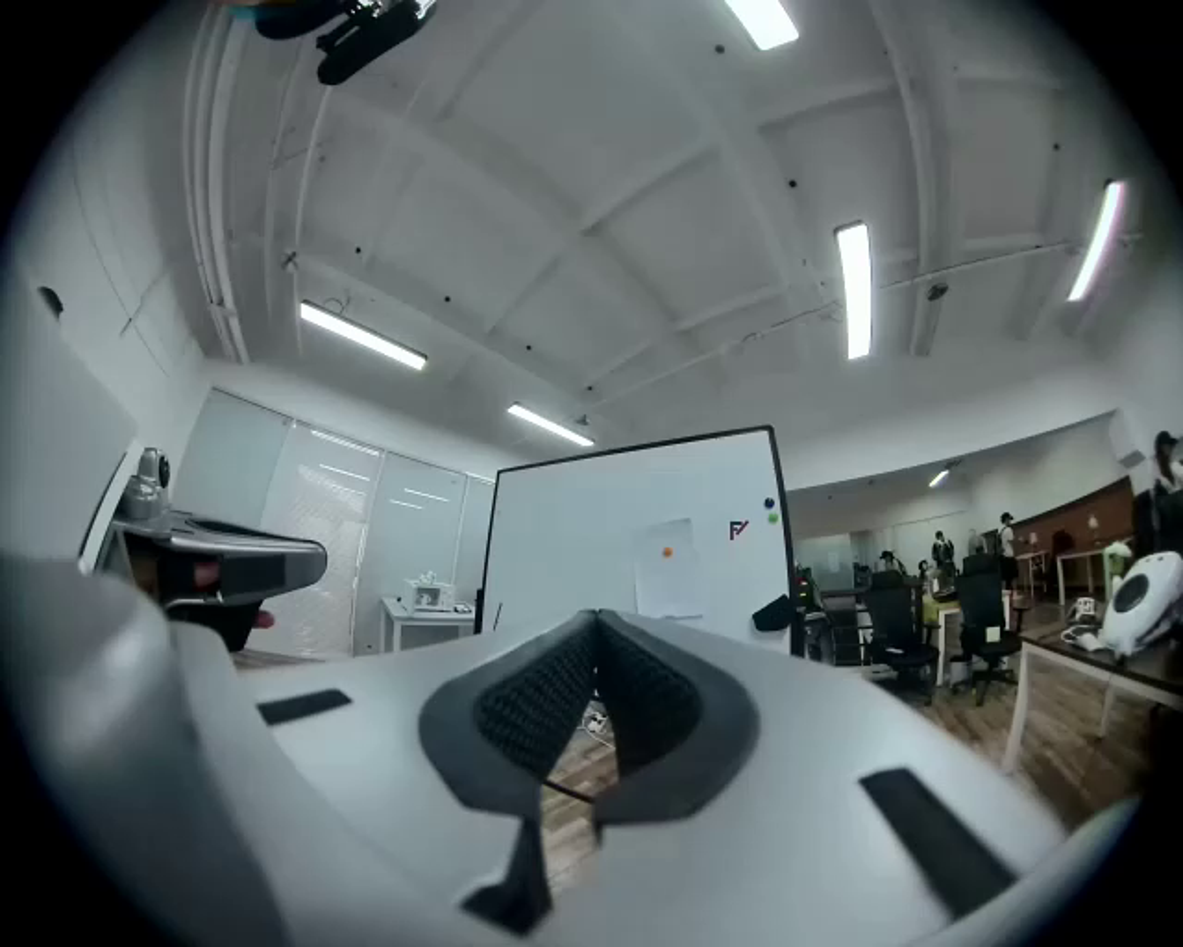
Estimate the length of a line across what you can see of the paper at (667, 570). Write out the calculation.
Actual size ≈ 21.5 cm
Edges: (635, 575), (699, 567)
Apparent size = √((699 − 635)² + (575 − 567)²) = 64 px
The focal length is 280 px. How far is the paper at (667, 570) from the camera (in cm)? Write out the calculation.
Distance from the camera = focal length × actual size ÷ apparent size = 280 × 21.5 ÷ 64 = 94.1 cm
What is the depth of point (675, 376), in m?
3.773
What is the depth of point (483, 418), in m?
4.232
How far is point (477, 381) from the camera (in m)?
3.838
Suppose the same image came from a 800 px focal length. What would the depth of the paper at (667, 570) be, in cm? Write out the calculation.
Distance from the camera = focal length × actual size ÷ apparent size = 800 × 21.5 ÷ 64 = 268.8 cm
